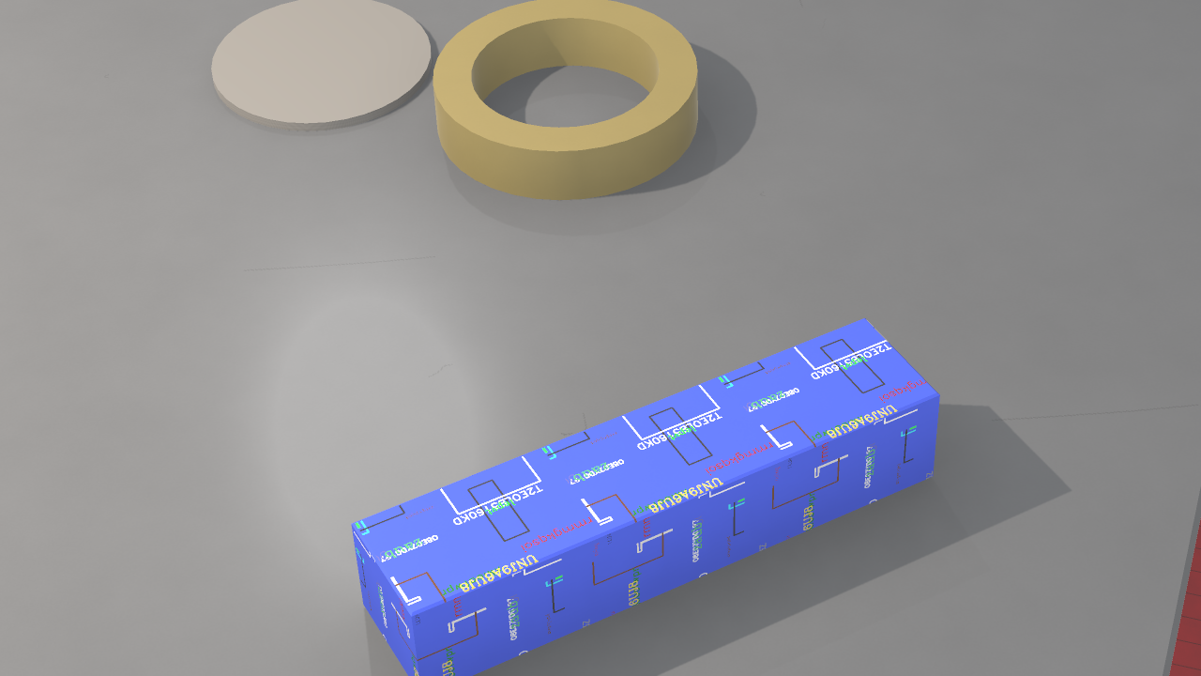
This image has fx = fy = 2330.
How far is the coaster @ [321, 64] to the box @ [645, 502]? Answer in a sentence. The straight-line distance between the coaster @ [321, 64] and the box @ [645, 502] is 32.7 centimetres.
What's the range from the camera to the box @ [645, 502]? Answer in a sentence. Looking through the camera, the box @ [645, 502] is about 73.8 centimetres away.
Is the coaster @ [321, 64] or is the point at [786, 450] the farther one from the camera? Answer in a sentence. Comparing the point at [786, 450] and the coaster @ [321, 64], the more distant object is the coaster @ [321, 64].
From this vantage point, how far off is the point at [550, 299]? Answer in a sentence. The depth of the point at [550, 299] is 87.3 centimetres.
